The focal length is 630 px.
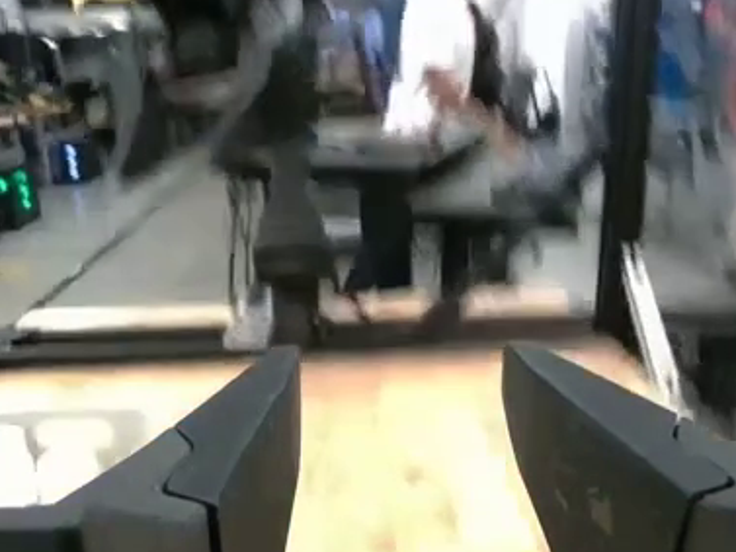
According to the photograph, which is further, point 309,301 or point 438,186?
point 438,186

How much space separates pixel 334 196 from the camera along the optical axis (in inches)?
47.72

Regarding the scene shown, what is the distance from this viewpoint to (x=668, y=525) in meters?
0.063

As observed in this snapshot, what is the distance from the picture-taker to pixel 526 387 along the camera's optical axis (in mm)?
95

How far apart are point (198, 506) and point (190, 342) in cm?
70.8

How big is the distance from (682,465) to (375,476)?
475 millimetres

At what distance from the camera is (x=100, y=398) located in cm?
63.9

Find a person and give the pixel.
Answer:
[442, 32]

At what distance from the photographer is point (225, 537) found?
0.061 metres

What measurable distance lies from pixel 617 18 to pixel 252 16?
44.6 centimetres

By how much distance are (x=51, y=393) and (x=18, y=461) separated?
25.0 centimetres

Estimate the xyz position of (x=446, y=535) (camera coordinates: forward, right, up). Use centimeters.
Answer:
(45.4, 5.4, -18.2)

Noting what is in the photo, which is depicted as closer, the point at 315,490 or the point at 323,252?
the point at 315,490

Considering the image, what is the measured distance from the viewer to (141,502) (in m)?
0.057

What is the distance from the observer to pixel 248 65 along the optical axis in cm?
31.6

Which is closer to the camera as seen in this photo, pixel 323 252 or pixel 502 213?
pixel 323 252

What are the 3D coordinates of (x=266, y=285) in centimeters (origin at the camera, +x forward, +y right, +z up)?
(71.7, -11.6, -1.1)

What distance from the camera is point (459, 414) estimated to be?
60.6cm
